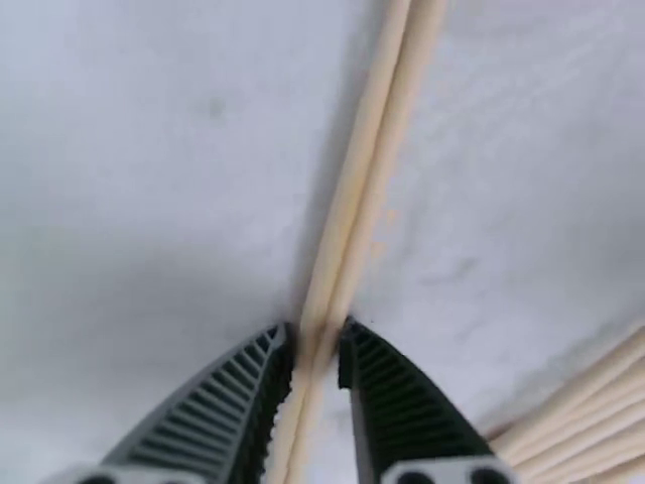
Find the distance between the point at (21, 194) and the camera. Roughly is fine. Answer: Estimated at 11 centimetres.
Tell me the distance between the point at (540, 405) and the point at (618, 432). Roughly is fine. Answer: roughly 3 centimetres
What's the distance from my viewpoint to the point at (325, 380)? Roughly is fine. Answer: About 13 centimetres.
Would you say the point at (618, 432) is behind the point at (321, 330), depth-wise, from the camera's view? (yes/no) Answer: Yes.
how far away is the point at (66, 304) from the camera in this shot
Roughly is fine. Answer: I'd say 12 centimetres.
What is the depth value of the point at (540, 405)? Roughly is fine. Answer: Around 15 centimetres.
